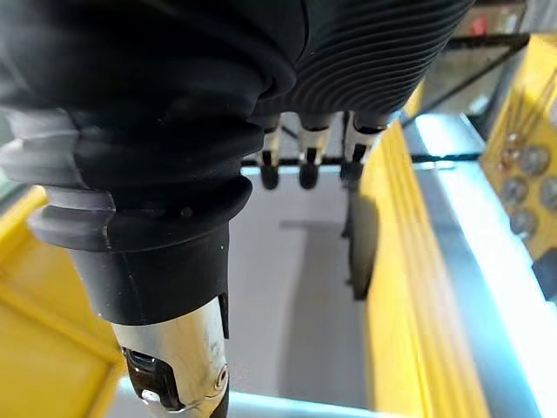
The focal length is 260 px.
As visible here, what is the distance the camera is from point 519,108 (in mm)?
654

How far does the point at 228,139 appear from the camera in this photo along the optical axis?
6.1cm

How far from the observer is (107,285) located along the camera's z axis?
0.07 metres

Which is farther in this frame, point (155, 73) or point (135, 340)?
point (135, 340)

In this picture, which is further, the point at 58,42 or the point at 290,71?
the point at 290,71

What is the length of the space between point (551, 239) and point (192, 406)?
2.695 ft

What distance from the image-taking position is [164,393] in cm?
8.5

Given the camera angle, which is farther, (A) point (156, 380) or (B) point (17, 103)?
(A) point (156, 380)

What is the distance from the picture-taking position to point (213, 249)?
0.240ft

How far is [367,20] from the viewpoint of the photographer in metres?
0.06

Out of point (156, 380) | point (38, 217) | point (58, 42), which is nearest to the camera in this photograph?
point (58, 42)

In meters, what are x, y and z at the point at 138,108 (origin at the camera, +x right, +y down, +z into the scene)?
(-0.024, -0.020, 0.048)

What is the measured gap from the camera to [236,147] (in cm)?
6.3

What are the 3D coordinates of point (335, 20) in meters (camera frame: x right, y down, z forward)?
(0.015, -0.048, 0.063)

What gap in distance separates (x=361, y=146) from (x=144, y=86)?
132 millimetres

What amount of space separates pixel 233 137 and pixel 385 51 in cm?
5.1

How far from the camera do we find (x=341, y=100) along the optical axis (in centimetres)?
9.2

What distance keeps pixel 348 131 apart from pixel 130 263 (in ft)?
0.42

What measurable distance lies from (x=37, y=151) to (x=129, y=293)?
0.04m

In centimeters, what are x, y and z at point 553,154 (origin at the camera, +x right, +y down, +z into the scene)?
(62.0, -14.2, 56.5)

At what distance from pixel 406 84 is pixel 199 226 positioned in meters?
0.08

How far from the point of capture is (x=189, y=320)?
2.97 inches

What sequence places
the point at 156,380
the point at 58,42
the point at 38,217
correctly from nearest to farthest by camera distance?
the point at 58,42
the point at 38,217
the point at 156,380
